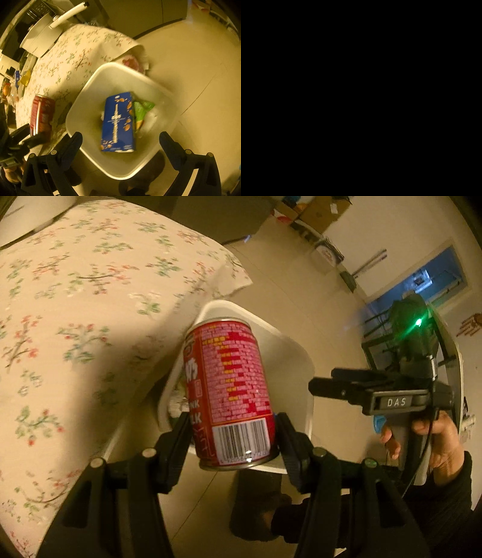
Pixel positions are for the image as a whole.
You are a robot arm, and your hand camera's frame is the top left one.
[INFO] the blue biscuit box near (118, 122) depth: 246 mm
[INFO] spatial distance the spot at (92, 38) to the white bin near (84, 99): 172 mm
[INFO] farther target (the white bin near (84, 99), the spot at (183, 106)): the spot at (183, 106)
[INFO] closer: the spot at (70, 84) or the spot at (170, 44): the spot at (70, 84)
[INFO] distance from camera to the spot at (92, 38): 192 mm
